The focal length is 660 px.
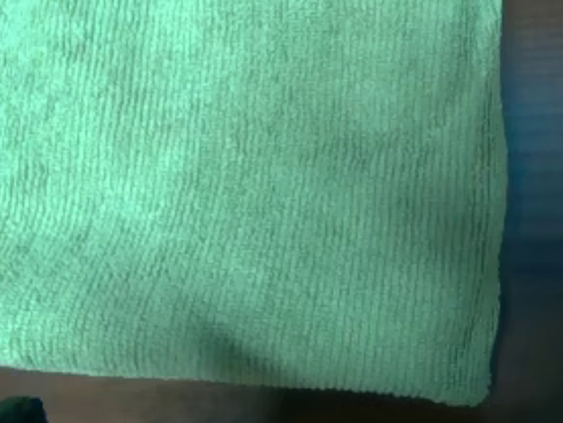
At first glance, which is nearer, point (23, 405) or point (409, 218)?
point (23, 405)

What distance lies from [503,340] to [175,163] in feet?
0.315

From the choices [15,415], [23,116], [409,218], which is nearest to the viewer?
[15,415]

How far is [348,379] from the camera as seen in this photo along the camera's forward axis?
0.145m

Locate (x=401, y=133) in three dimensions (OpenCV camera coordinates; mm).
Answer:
(28, -18, 153)

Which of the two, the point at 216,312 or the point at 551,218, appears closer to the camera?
the point at 216,312

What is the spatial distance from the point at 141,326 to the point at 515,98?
0.430 ft

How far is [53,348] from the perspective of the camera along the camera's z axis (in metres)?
0.157

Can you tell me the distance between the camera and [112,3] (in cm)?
17.2

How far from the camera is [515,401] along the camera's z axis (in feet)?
0.538

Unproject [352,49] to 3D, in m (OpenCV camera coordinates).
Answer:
(0.017, -0.039, 0.156)

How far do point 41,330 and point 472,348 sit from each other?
0.326 ft

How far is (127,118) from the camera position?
16.8 centimetres

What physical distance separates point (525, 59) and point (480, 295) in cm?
9.5

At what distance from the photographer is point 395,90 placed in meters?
0.153

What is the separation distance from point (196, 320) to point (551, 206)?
4.13 inches

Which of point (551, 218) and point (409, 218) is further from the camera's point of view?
point (551, 218)

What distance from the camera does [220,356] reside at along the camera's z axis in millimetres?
151

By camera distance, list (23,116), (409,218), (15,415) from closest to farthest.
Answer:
1. (15,415)
2. (409,218)
3. (23,116)

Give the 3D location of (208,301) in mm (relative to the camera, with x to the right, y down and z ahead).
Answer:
(-16, 20, 153)

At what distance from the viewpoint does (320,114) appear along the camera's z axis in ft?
0.515

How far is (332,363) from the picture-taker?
0.146 metres

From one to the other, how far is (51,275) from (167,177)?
35 millimetres
